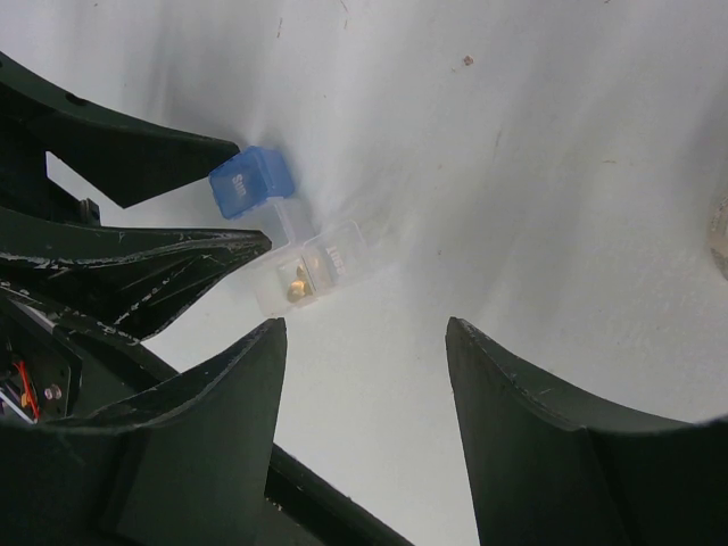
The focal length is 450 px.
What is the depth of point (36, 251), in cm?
15.5
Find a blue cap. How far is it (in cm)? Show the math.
Pixel: (254, 175)
Edges: (214, 194), (284, 165)
Apparent size = sqrt((284 - 214)**2 + (194 - 165)**2) = 76 px
Real size ~ 4.1 cm
Distance = focal length * real size / apparent size = 450 * 4.1 / 76 = 24.3 cm
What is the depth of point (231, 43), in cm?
24.5
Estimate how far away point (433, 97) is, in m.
0.20
